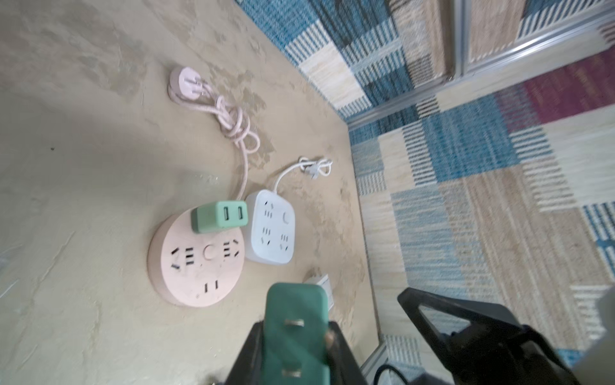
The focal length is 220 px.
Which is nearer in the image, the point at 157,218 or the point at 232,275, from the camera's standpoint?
the point at 157,218

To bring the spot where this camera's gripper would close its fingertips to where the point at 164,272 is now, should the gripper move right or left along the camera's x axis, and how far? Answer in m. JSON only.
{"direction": "left", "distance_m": 0.120}

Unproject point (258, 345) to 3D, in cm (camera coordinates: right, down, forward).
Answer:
(-1.3, 5.1, 7.4)

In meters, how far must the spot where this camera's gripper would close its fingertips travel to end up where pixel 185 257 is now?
0.166

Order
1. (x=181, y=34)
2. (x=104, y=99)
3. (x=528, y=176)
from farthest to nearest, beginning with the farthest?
(x=528, y=176)
(x=181, y=34)
(x=104, y=99)

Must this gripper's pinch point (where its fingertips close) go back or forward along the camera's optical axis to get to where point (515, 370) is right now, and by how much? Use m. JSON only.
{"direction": "forward", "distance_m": 0.053}

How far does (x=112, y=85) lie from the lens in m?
0.224

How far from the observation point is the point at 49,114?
0.595 feet

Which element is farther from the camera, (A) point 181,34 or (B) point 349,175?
(B) point 349,175

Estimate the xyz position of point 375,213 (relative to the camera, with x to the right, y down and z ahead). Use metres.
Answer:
(0.288, 0.092, 0.774)

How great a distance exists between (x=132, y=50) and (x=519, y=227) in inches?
33.49

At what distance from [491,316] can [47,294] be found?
12.88 inches

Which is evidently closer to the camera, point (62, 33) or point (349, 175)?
point (62, 33)

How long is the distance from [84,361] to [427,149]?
2.783ft

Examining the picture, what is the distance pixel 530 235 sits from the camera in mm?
530

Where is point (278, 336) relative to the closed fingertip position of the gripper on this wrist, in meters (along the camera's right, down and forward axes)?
(-0.006, 0.003, -0.011)

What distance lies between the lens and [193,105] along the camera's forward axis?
0.270m

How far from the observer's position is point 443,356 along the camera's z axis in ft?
0.571

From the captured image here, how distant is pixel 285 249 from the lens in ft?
1.127

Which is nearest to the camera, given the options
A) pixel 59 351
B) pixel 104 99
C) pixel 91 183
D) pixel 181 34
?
pixel 59 351

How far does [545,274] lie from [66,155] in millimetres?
876

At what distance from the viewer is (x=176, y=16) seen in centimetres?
30.8

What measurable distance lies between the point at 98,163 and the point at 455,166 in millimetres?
814

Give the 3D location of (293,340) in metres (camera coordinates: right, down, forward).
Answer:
(-0.001, 0.056, 0.083)

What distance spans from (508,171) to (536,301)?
30.0 centimetres

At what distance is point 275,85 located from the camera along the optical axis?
484 mm

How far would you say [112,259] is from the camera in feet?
0.636
